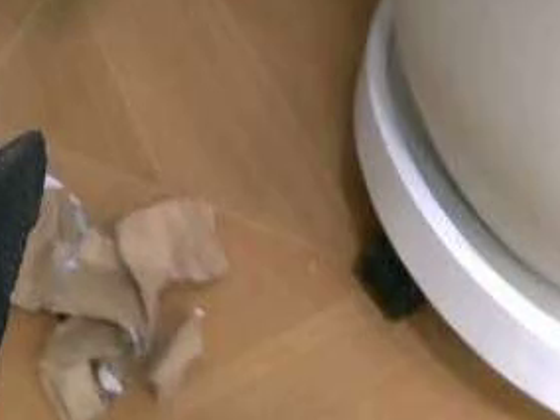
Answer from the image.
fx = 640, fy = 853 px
Input: Which sits further from the lens, the spot at 474,399 or the spot at 62,81?
Output: the spot at 62,81
Input: Is it the spot at 22,26 or the spot at 373,391 that's closer to the camera?
Output: the spot at 373,391
Input: More than 0.3 m between the camera and the spot at 399,387?
Output: yes
Input: how far away is the spot at 535,302 from the camera in this shot
Output: 0.382 m
